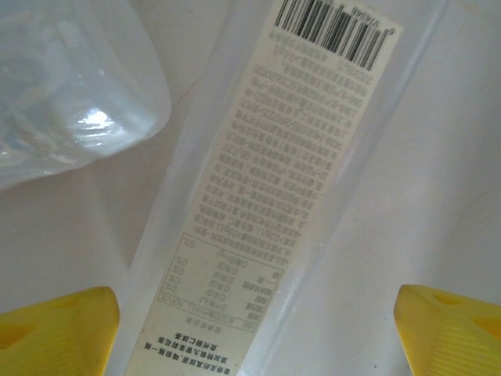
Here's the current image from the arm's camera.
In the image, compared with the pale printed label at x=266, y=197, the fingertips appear lower.
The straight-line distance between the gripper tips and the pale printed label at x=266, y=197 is 3.4 cm.
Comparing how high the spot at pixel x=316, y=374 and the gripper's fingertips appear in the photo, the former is lower.
